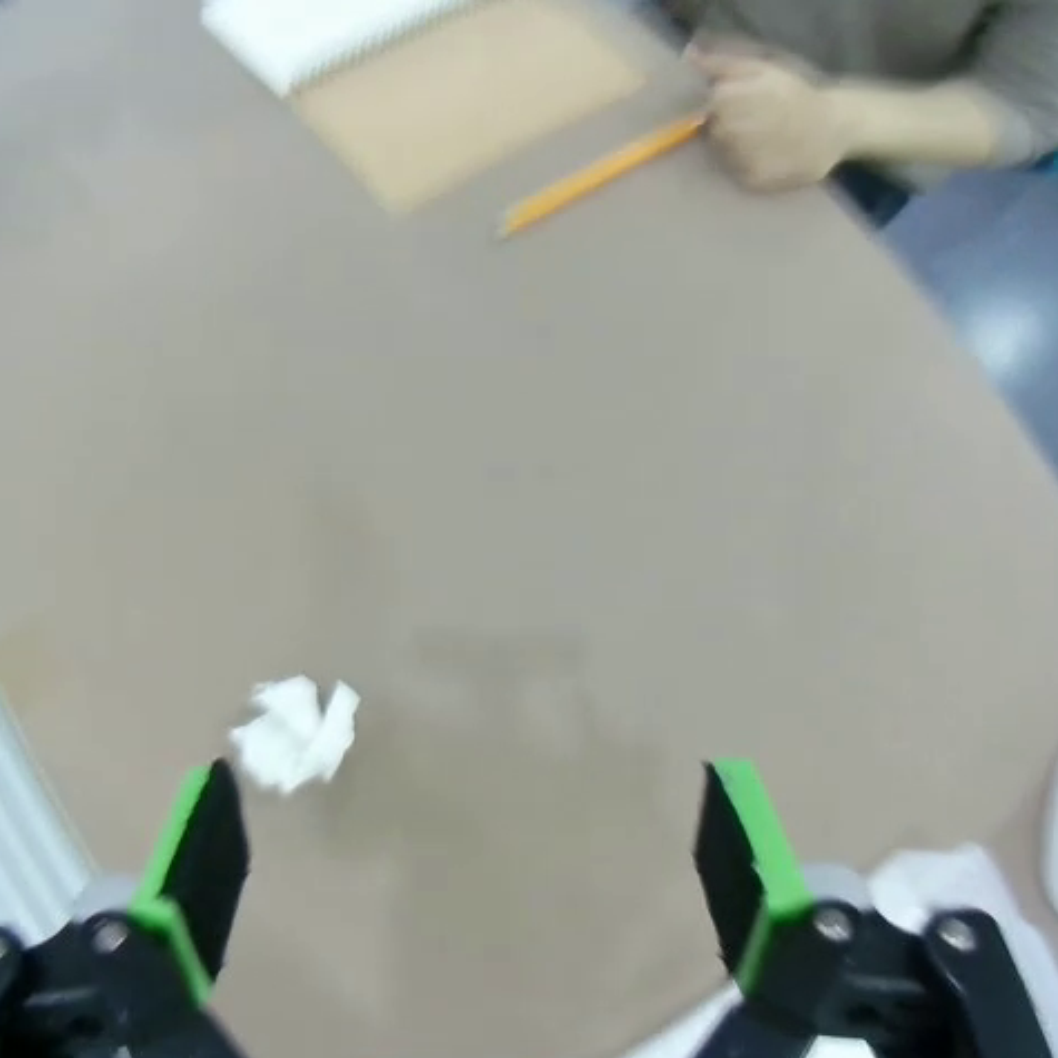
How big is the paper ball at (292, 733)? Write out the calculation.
Physical size ≈ 5.8 cm
Edge pixels: (282, 794), (302, 675)
Size in the image = √((302 - 282)² + (794 - 675)²) = 121 px
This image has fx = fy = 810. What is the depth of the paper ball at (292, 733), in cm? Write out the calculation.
Depth = focal length × physical size / size in the image = 810 × 5.8 / 121 = 38.8 cm
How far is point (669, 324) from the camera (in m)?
0.438
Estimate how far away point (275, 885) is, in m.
0.375
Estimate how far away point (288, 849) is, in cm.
37.9
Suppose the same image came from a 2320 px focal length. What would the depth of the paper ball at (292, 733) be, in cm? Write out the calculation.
Depth = focal length × physical size / size in the image = 2320 × 5.8 / 121 = 111.2 cm
